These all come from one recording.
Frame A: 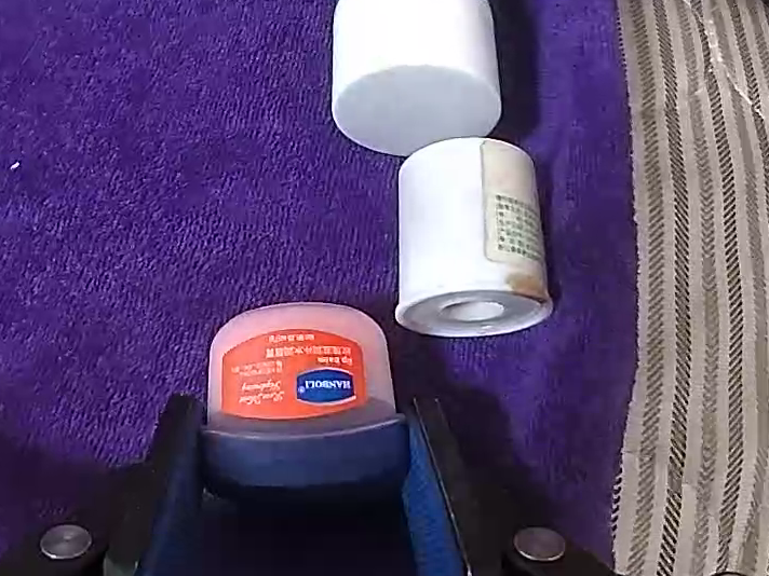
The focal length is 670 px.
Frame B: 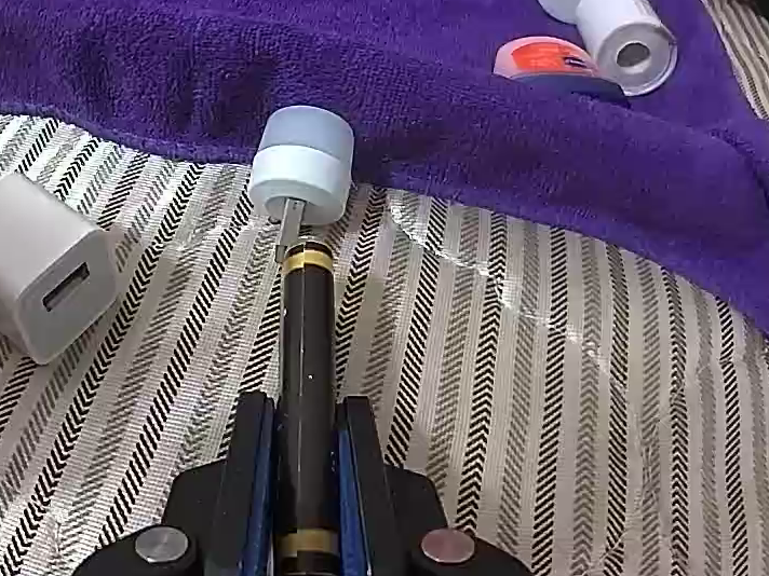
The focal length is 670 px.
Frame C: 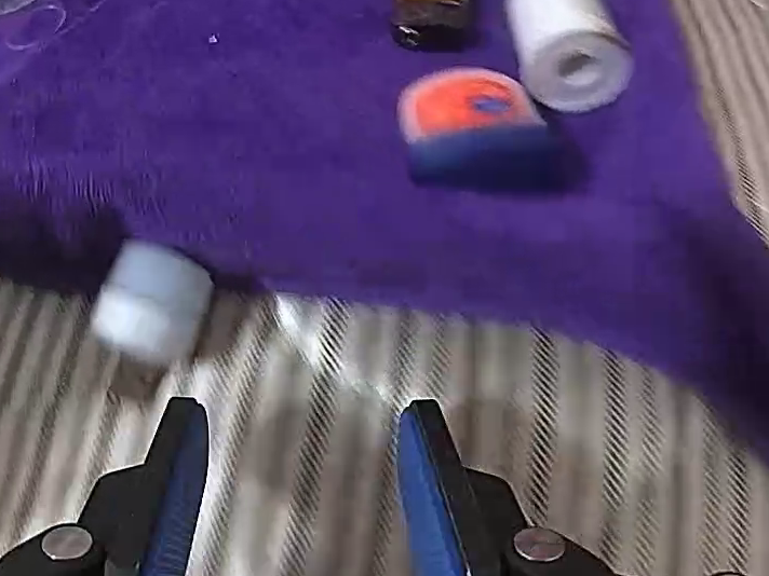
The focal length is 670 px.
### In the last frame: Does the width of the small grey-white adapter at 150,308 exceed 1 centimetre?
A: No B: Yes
B

